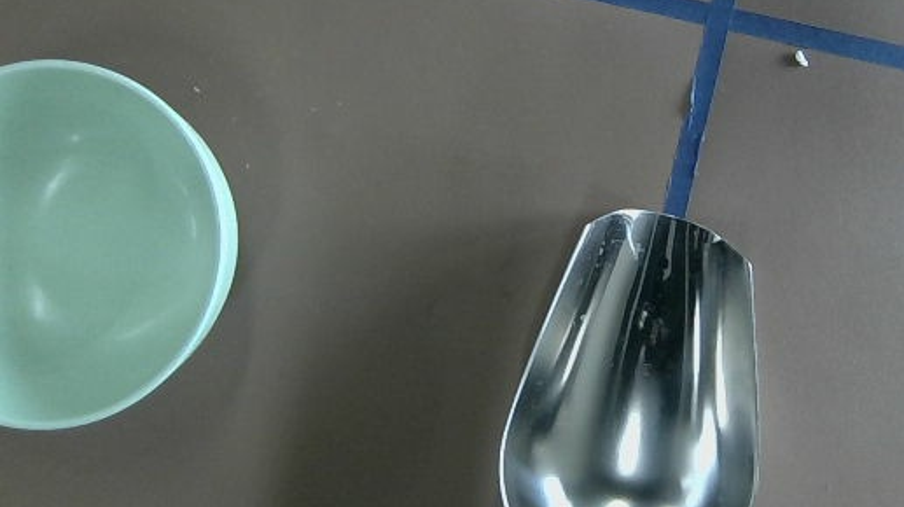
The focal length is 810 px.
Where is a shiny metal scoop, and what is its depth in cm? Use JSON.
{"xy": [632, 430], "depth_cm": 31.6}
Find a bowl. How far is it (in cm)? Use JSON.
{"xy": [118, 221], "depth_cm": 34.8}
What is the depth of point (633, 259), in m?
0.330
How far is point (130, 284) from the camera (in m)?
0.346
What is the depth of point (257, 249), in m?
0.349
